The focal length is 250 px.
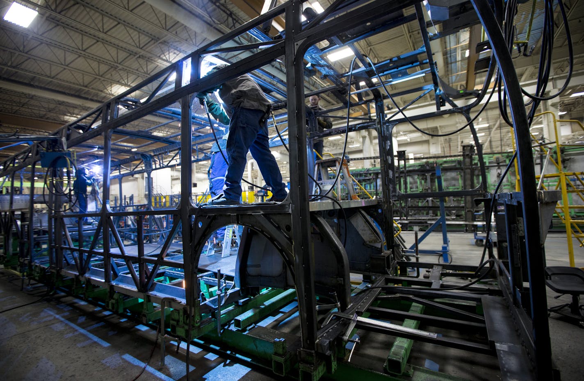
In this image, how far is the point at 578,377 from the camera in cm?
227

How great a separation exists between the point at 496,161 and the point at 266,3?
39.6ft

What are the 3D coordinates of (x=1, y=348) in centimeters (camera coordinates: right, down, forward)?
(-389, 212, 340)

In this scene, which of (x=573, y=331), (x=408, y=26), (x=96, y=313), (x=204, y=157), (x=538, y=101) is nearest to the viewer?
(x=538, y=101)

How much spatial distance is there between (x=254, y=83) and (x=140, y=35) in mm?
9939

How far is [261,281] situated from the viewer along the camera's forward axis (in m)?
2.78

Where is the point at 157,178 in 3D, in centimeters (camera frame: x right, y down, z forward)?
(-1230, -110, 2314)

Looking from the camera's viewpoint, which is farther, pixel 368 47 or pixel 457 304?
pixel 368 47

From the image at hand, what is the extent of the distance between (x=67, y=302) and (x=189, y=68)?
207 inches

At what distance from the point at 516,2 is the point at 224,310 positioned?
409 centimetres

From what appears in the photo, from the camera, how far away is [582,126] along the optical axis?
4875mm

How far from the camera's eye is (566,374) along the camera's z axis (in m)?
2.31

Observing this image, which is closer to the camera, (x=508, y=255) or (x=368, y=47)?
(x=508, y=255)

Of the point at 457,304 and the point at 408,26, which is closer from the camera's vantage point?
the point at 457,304

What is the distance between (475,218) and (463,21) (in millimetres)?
10504

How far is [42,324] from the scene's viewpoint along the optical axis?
4113mm

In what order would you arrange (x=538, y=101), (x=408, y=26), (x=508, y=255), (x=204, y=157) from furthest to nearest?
(x=408, y=26)
(x=204, y=157)
(x=508, y=255)
(x=538, y=101)

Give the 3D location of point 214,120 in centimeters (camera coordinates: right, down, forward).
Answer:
(-191, -173, 627)

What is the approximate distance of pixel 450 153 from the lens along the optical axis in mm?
23828

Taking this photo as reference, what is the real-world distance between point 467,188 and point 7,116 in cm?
2101

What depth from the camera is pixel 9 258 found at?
7461mm

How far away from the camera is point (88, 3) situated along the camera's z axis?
25.5ft

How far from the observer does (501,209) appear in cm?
873
